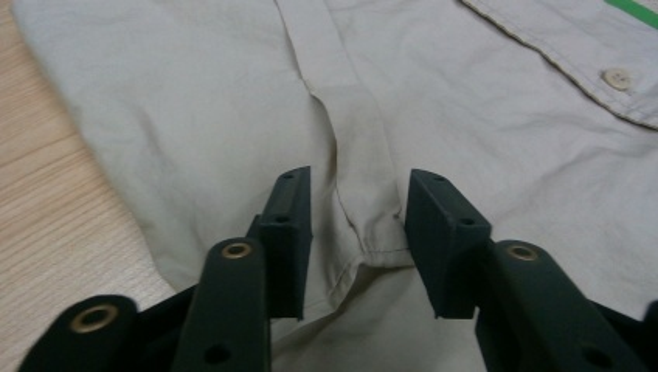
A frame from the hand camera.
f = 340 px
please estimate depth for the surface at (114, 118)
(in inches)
about 4.2 inches
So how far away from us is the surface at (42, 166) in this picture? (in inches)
about 4.6 inches
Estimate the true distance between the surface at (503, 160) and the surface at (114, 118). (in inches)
about 5.3 inches
